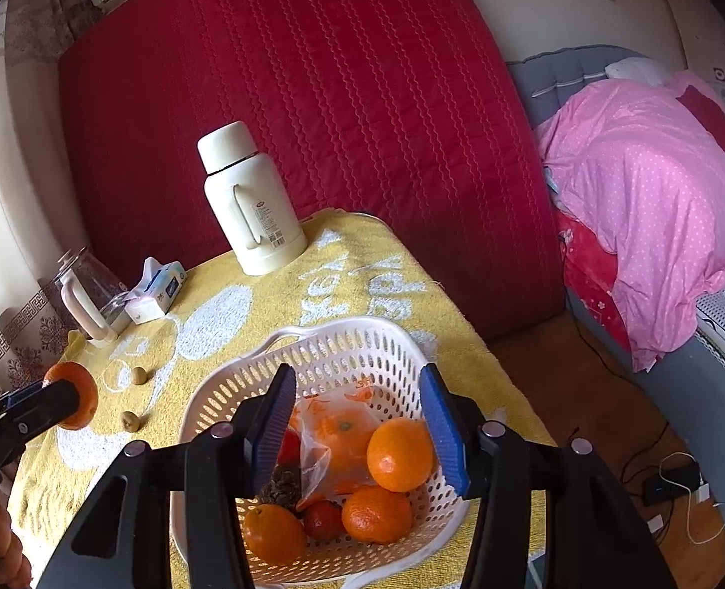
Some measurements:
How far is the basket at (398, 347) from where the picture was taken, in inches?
7.7 inches

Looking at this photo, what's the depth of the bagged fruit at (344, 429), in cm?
17.1 centimetres

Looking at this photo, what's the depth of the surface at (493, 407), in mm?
205 millimetres

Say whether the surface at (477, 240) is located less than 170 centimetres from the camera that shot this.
yep

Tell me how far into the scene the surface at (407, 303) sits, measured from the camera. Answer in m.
0.325 metres

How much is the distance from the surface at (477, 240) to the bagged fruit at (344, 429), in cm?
94.9 centimetres

